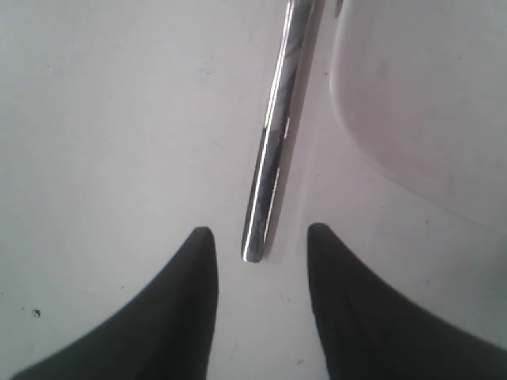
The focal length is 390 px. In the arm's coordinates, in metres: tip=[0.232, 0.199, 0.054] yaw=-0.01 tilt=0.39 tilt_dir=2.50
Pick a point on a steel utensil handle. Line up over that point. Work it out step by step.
Steel utensil handle: at (274, 150)
Where the gripper would land: (288, 243)
Error right in the image ~ -0.007 m
Error up in the image ~ 0.038 m
Image right, in the arm's axes = (cos(yaw), sin(yaw)) = (cos(-0.01), sin(-0.01)) = (1.000, -0.010)
Image up, in the arm's axes = (-sin(yaw), cos(yaw)) = (0.010, 1.000)
Move = error right * image right + error up * image up = -0.007 * (1.000, -0.010) + 0.038 * (0.010, 1.000) = (-0.007, 0.038) m
Target = tip + move = (0.232, 0.199) + (-0.007, 0.038) = (0.225, 0.237) m
Distance to move = sqrt((-0.007)**2 + 0.038**2) = 0.039 m
Lined up already (within 0.02 m)? 0.039 >= 0.02, so no
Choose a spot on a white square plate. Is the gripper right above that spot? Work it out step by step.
White square plate: at (419, 103)
Where the gripper would land: (288, 243)
Error right in the image ~ 0.045 m
Error up in the image ~ 0.057 m
Image right, in the arm's axes = (cos(yaw), sin(yaw)) = (cos(-0.01), sin(-0.01)) = (1.000, -0.010)
Image up, in the arm's axes = (-sin(yaw), cos(yaw)) = (0.010, 1.000)
Move = error right * image right + error up * image up = 0.045 * (1.000, -0.010) + 0.057 * (0.010, 1.000) = (0.046, 0.057) m
Target = tip + move = (0.232, 0.199) + (0.046, 0.057) = (0.278, 0.256) m
Distance to move = sqrt(0.046**2 + 0.057**2) = 0.073 m
Lined up (within 0.02 m)? 0.073 >= 0.02, so no
